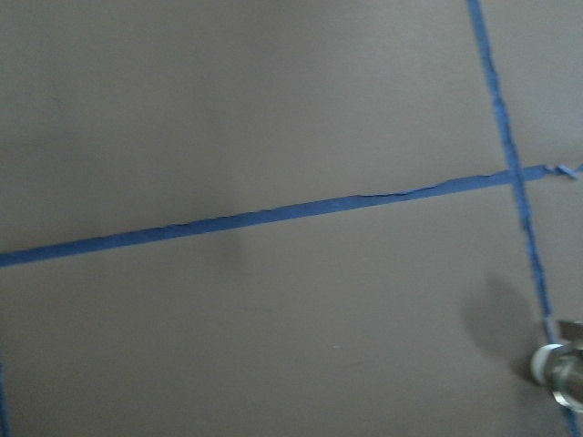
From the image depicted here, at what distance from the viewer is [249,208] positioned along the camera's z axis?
0.314 metres

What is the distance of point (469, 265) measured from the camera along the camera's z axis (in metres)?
0.311

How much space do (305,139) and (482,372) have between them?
21.3 centimetres

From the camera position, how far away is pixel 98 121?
0.318 meters

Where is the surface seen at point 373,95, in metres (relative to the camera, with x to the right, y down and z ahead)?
(0.062, -0.095, 0.319)

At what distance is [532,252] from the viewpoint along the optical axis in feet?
1.021

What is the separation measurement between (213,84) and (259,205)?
0.322ft

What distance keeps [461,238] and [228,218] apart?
0.566ft

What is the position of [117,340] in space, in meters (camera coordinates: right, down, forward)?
(-0.126, 0.087, 0.308)

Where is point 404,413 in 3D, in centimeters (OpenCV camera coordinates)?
(8.1, 13.9, 30.5)

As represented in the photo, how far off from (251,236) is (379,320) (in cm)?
11.2

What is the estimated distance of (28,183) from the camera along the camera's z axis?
0.315 meters

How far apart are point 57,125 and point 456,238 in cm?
30.9

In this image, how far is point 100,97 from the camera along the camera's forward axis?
0.319 metres

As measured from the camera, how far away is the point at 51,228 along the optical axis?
31.3 centimetres

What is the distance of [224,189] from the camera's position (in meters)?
0.315

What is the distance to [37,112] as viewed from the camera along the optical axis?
1.045 ft

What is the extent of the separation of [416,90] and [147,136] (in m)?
0.205
